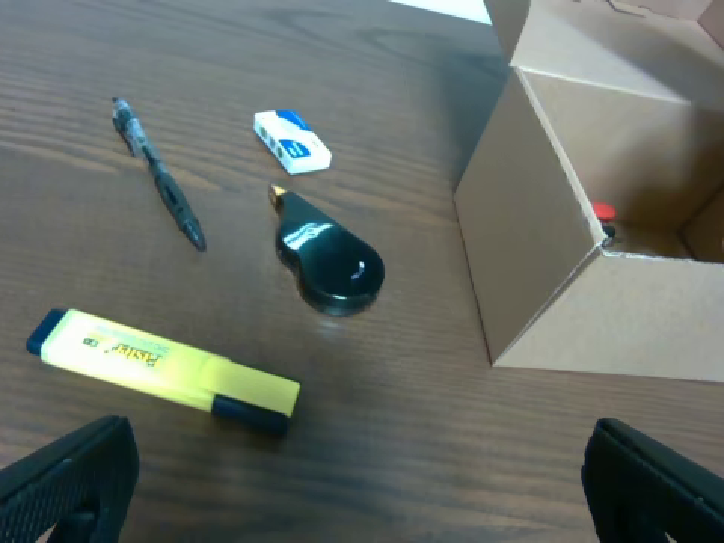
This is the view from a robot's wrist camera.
Making a two-panel strip of the highlighter @ column 79, row 341 and the eraser @ column 297, row 148 arranged as they are in the photo, which panel goes on the right, the highlighter @ column 79, row 341 or the eraser @ column 297, row 148?
a) the highlighter
b) the eraser
=> b)
With the origin at the eraser @ column 297, row 148 and x increasing to the left in the image, is the pen @ column 127, row 122's x coordinate negative or positive?
a) negative
b) positive
=> b)
Would a depth camera at this viewpoint give the highlighter @ column 79, row 341 a greater depth reading than the pen @ column 127, row 122?
a) yes
b) no
=> b)
In the camera view, which side of the highlighter @ column 79, row 341, right or left, faces toward the gripper?
a) left
b) right
=> b)
If you push the pen @ column 127, row 122 sideways from its right side, as seen from the camera, does it move away from the gripper or toward the gripper?
a) toward the gripper
b) away from the gripper
=> b)
Which of the eraser @ column 297, row 148 or the highlighter @ column 79, row 341 would a ball rolled straight from the camera at constant speed take longer to hit, if aimed at each in turn?
a) the highlighter
b) the eraser
=> b)
